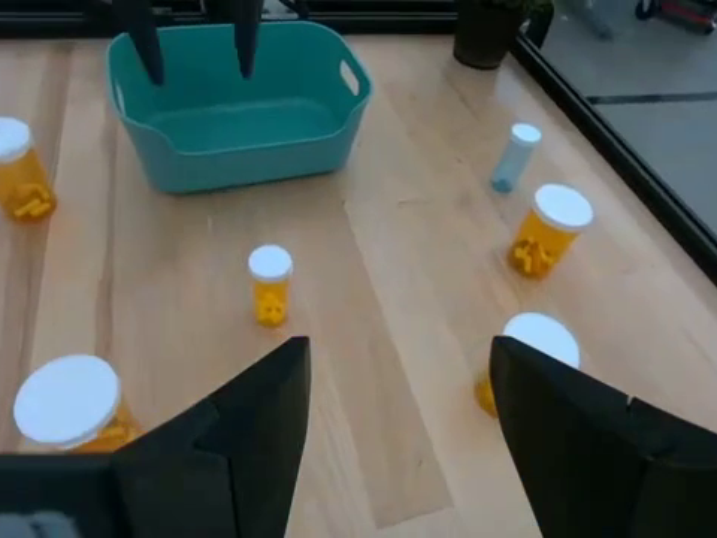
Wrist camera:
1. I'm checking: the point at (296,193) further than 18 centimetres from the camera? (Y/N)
Y.
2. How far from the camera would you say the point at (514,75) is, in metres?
Somewhere near 0.61 metres.
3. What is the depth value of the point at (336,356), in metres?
The depth is 0.33 metres.
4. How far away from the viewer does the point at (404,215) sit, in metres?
0.43 metres or so.
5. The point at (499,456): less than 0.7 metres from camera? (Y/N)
Y.
